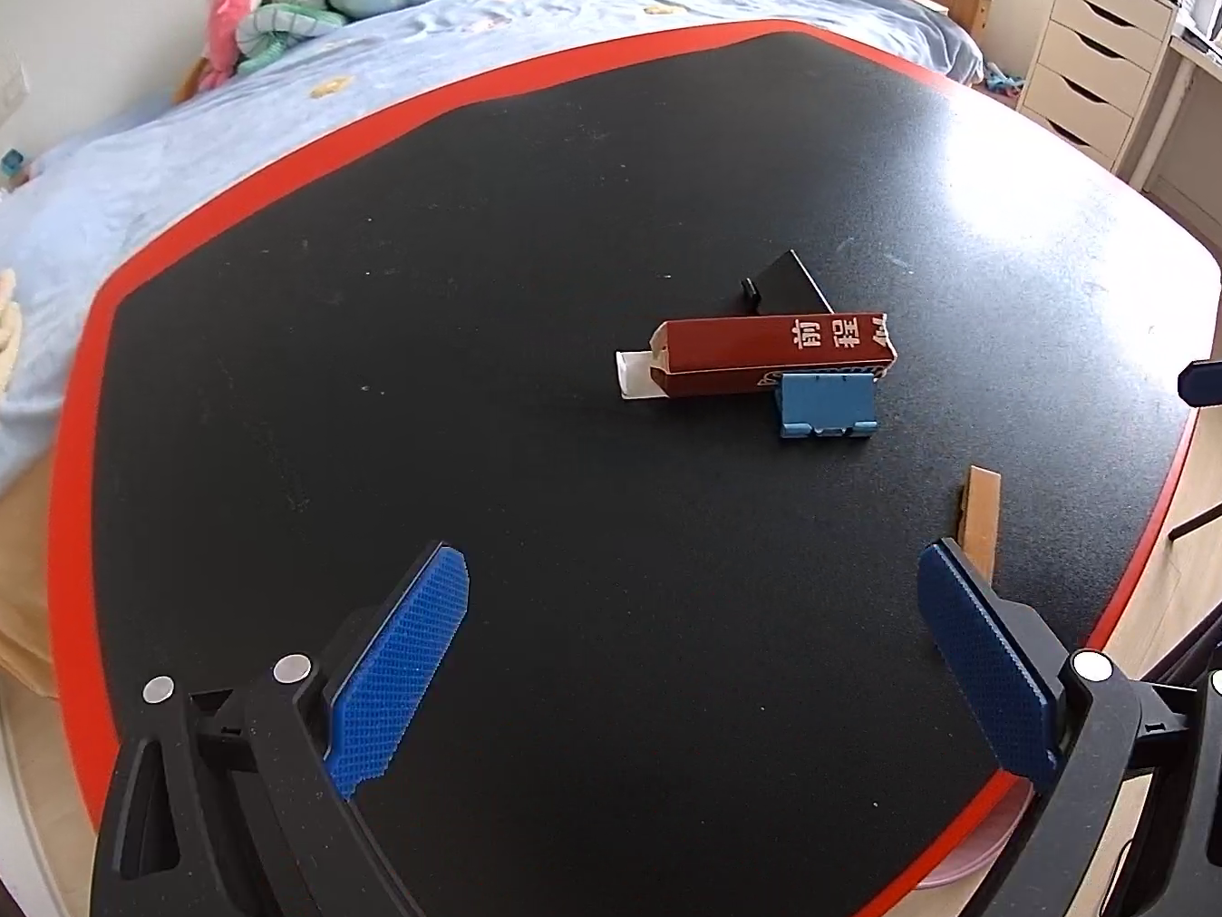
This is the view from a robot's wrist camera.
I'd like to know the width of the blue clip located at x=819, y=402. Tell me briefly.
Roughly 2.0 centimeters.
